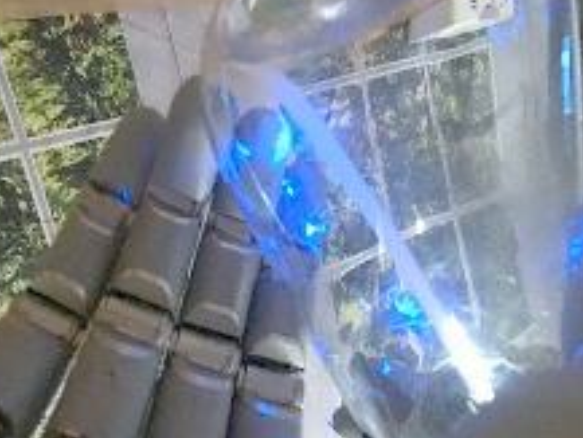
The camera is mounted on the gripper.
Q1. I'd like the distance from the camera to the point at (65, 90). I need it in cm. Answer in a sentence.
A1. The point at (65, 90) has a depth from the camera of 52.2 centimetres.

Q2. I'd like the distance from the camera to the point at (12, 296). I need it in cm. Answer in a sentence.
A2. The point at (12, 296) has a depth from the camera of 48.0 centimetres.

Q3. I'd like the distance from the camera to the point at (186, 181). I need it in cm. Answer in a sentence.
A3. The point at (186, 181) has a depth from the camera of 12.5 centimetres.

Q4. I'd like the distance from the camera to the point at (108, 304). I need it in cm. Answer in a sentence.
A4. The point at (108, 304) has a depth from the camera of 10.7 centimetres.

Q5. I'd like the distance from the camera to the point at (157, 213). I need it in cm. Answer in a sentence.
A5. The point at (157, 213) has a depth from the camera of 12.0 centimetres.

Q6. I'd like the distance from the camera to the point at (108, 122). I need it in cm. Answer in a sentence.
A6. The point at (108, 122) has a depth from the camera of 54.5 centimetres.

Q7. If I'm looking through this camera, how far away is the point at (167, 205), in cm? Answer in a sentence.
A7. The distance between the lens and the point at (167, 205) is 12.2 centimetres.

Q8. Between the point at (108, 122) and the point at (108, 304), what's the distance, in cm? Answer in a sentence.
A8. In the real scene, the point at (108, 122) and the point at (108, 304) are separated by 46.5 centimetres, point to point.

